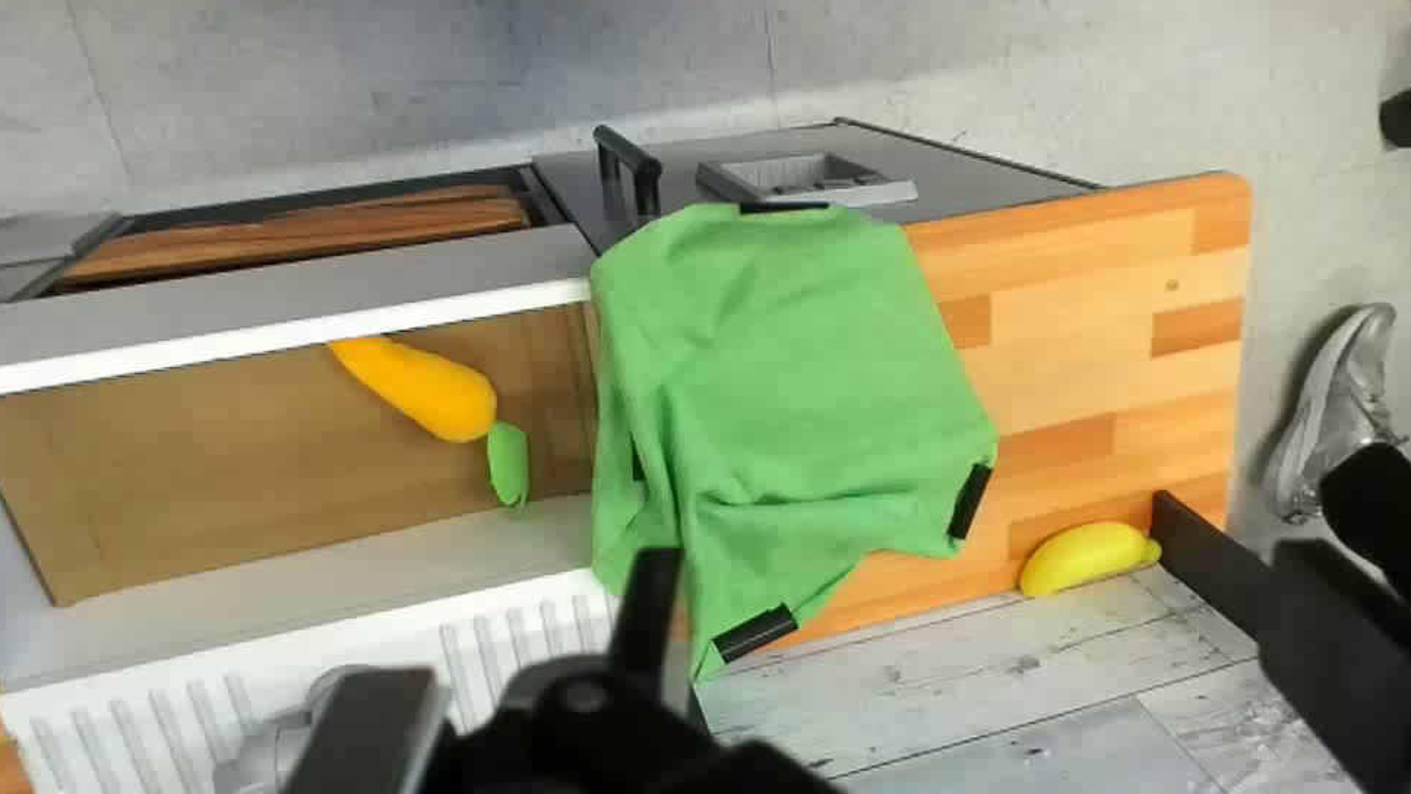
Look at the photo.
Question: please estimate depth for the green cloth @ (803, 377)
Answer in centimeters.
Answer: It's about 58.9 centimeters away.

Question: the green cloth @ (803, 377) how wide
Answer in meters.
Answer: roughly 0.220 meters

